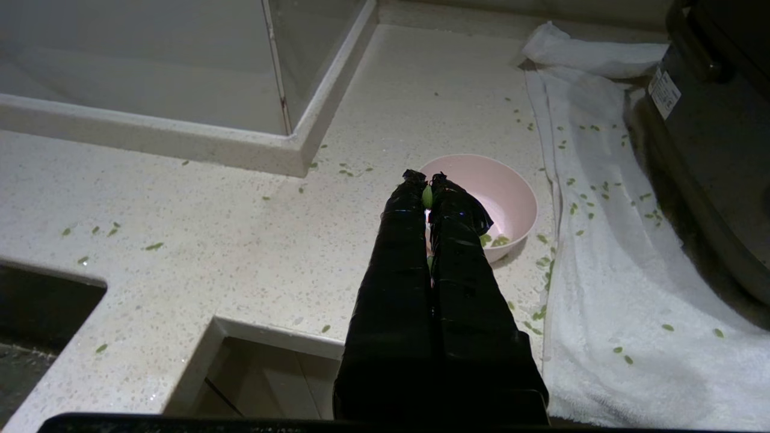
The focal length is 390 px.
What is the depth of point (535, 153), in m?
0.476
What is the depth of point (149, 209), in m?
0.389
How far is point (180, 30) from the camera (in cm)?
33.8
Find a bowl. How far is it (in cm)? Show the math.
Pixel: (509, 192)
Endpoints: (457, 154), (523, 243)
Apparent size = √((523 − 457)² + (243 − 154)²) = 111 px
Actual size ≈ 10.8 cm
Depth = focal length × actual size ÷ apparent size = 390 × 10.8 ÷ 111 = 37.9 cm
